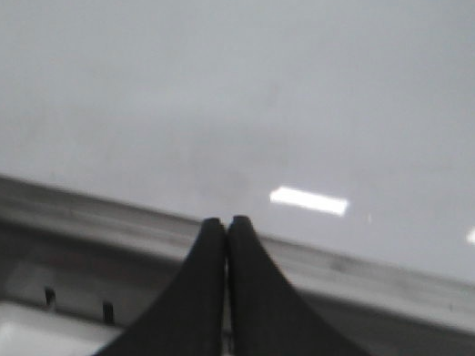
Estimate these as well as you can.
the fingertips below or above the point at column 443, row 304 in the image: above
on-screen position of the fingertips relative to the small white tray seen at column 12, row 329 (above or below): above
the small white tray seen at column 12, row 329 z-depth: 305 millimeters
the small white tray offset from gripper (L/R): left 145 millimeters
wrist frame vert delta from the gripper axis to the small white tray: down 164 millimeters
